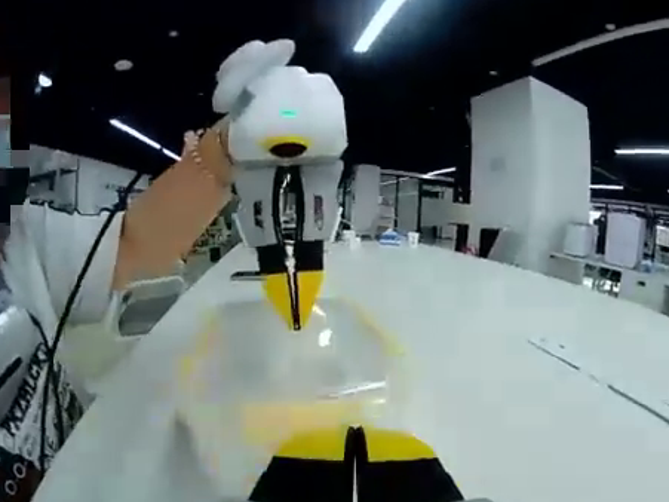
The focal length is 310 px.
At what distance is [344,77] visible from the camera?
349.6 cm

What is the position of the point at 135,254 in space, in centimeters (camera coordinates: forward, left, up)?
(31.2, 23.2, 0.3)

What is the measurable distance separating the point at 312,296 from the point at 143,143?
18.143ft

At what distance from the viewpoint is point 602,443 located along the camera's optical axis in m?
0.151

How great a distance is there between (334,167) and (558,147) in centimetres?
332.8

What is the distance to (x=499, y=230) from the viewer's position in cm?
261.3

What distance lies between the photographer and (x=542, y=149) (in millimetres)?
2418

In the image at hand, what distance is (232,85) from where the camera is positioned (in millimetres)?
154

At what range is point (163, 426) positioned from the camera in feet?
0.655

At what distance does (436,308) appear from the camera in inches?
21.96

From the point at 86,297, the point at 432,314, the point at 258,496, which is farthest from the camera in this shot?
the point at 432,314

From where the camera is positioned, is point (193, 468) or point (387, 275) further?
point (387, 275)

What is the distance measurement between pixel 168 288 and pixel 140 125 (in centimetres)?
434.2

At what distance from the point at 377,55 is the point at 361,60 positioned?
20.7 cm

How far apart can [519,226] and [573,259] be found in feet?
2.272

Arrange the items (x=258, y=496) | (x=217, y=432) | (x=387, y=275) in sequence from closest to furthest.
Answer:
(x=258, y=496) → (x=217, y=432) → (x=387, y=275)

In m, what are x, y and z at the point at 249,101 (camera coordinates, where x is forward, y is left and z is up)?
(0.160, 0.048, 0.086)

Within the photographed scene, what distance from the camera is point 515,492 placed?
0.131 metres

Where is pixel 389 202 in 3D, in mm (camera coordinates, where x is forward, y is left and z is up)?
(6329, -1116, 1006)

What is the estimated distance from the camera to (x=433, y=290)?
0.703 meters

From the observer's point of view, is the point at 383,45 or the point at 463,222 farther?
the point at 463,222

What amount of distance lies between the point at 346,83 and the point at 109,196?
3984 millimetres
